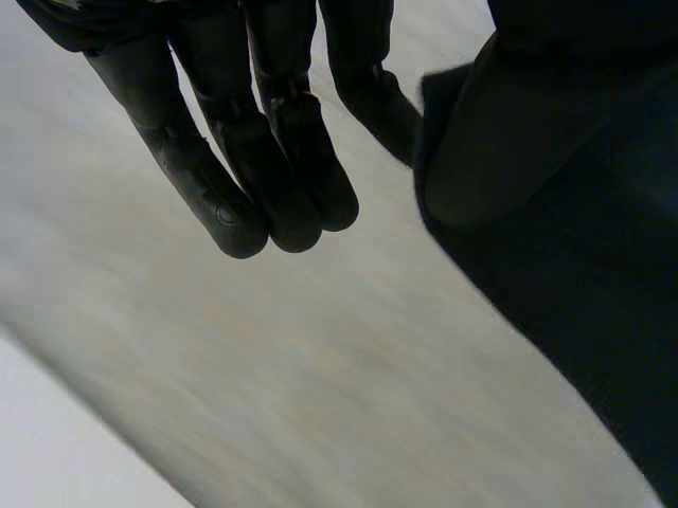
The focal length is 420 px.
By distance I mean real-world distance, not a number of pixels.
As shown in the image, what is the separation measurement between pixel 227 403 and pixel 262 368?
0.050m

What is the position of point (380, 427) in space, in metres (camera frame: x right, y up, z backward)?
(0.045, -0.186, -0.454)

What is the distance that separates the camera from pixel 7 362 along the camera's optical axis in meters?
0.403

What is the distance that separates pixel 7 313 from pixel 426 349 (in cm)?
43.7

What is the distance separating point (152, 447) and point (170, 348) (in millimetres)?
98

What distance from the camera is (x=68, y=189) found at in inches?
17.30

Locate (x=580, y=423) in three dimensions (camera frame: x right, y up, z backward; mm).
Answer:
(285, -198, -489)

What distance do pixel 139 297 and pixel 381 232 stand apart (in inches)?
10.74

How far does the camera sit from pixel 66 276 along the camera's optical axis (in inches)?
16.80

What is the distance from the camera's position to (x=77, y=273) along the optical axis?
42.9cm

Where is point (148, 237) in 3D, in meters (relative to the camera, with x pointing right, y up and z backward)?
(-0.205, 0.021, -0.444)

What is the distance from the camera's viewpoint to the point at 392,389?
46.1 centimetres

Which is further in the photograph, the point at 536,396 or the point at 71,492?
the point at 536,396

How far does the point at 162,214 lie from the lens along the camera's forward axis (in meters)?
0.449

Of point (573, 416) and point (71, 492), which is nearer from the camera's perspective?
point (71, 492)

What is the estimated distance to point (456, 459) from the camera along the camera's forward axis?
46.2 cm

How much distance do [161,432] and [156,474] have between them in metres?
0.041

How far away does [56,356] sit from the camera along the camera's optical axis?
1.356ft

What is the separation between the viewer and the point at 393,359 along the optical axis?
466mm

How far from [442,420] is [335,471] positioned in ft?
0.428
